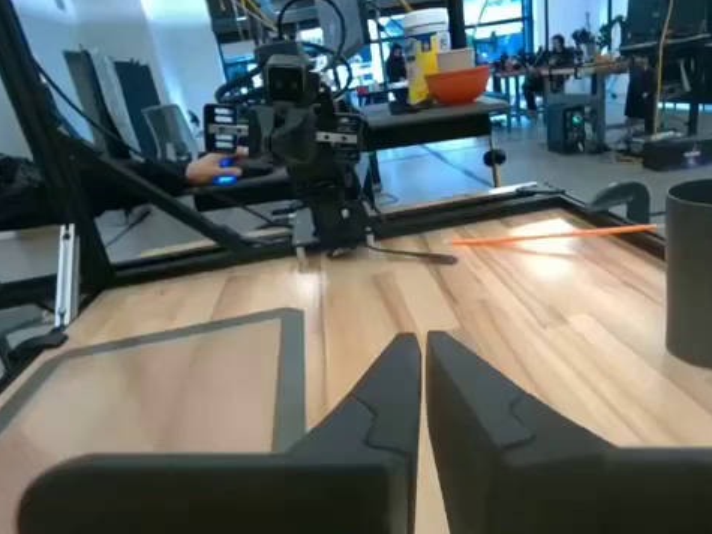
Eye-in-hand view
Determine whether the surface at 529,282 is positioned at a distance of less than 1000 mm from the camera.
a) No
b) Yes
b)
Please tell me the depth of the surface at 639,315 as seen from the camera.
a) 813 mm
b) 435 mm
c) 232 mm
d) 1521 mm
b)
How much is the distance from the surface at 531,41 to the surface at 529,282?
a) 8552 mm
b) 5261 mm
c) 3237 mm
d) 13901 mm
b)
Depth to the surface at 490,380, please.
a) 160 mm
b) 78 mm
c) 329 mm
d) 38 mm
b)
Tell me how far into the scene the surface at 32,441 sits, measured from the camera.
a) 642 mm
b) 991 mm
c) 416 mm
c)
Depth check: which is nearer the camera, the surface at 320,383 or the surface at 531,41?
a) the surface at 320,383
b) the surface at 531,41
a)
